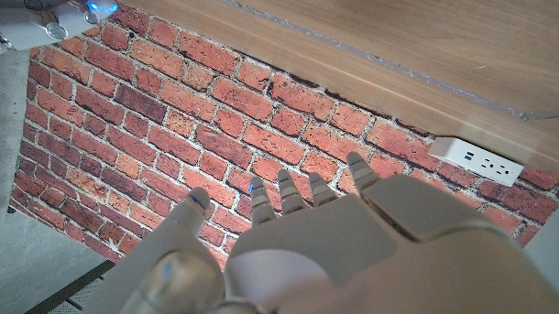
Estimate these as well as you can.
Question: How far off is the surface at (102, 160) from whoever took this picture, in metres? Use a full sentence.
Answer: From where the picture was taken, the surface at (102, 160) is about 0.677 m away.

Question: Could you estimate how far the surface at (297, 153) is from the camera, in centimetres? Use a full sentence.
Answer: From the viewpoint of this photo, the surface at (297, 153) is 57.4 cm away.

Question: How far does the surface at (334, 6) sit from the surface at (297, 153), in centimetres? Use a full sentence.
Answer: The distance separating the surface at (297, 153) and the surface at (334, 6) is roughly 38.9 cm.

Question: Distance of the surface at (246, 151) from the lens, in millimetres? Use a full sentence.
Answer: From the lens, the surface at (246, 151) is about 594 mm away.

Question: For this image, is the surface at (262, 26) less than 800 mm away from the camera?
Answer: yes

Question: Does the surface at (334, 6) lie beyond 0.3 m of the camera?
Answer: no

